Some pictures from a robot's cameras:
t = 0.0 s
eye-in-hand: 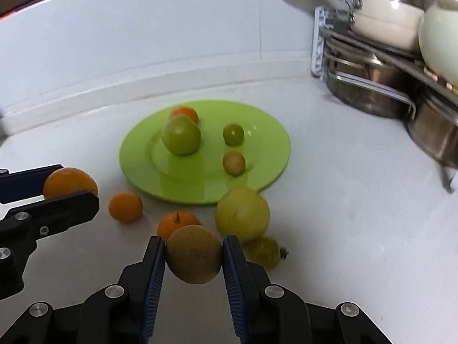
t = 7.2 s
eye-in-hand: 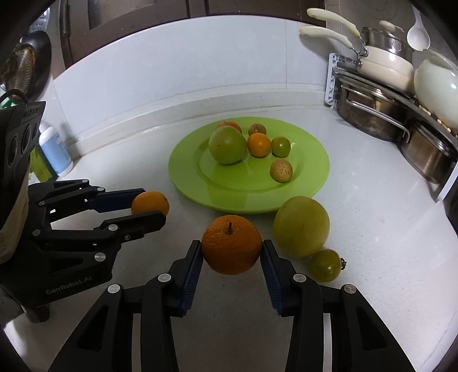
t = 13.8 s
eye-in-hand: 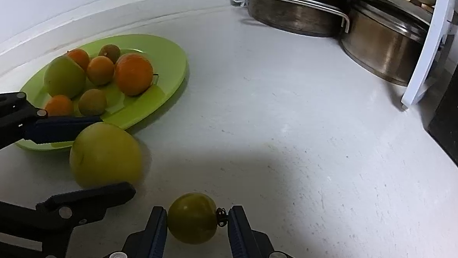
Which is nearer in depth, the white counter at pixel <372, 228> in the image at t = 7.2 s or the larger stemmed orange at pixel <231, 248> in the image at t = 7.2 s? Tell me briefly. The larger stemmed orange is closer.
